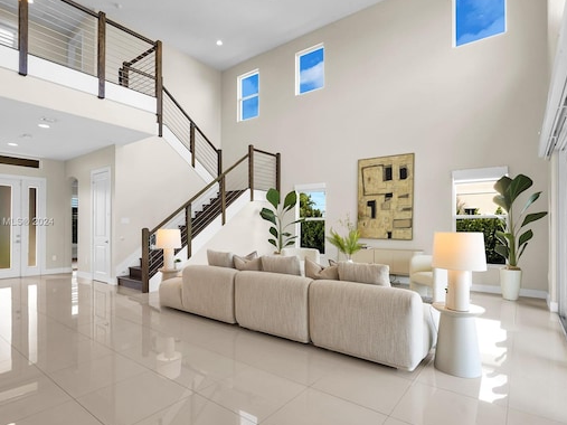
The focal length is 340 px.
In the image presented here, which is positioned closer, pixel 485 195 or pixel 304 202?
pixel 485 195

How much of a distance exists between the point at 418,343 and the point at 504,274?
3.75m

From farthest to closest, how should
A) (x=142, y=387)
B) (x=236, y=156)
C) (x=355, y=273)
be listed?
1. (x=236, y=156)
2. (x=355, y=273)
3. (x=142, y=387)

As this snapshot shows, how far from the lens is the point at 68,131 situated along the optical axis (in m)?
6.05

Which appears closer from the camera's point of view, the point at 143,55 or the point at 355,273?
the point at 355,273

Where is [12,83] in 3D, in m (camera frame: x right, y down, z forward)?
(-3.70, -1.76, 4.56)

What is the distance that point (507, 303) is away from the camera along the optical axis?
215 inches

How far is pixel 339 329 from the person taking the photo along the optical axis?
3.16 m

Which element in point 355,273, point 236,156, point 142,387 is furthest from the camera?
point 236,156

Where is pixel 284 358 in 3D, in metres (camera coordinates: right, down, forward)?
(0.01, 1.37, 3.16)

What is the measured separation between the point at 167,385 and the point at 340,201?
6.06 m

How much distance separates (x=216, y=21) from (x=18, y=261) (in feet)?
24.0

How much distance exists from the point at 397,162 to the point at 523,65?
8.28 ft

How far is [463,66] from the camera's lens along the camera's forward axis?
21.7ft

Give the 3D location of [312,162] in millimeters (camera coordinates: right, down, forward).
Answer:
(698, -1209, 8448)

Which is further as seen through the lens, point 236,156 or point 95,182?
point 236,156

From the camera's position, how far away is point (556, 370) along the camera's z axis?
2977 millimetres

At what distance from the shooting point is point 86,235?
7.76m

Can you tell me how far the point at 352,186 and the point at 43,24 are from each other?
828 cm

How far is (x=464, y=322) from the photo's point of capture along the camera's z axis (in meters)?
2.85

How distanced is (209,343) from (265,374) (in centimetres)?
93

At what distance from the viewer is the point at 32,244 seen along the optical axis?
8.03 meters

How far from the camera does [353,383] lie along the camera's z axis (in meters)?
2.68
